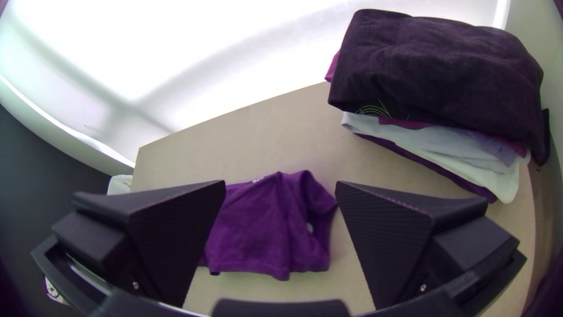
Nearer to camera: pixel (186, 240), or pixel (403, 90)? Pixel (186, 240)
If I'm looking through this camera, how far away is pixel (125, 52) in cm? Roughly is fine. 39 cm
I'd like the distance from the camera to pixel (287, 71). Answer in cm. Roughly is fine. 53 cm
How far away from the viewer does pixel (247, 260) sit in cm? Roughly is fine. 29 cm
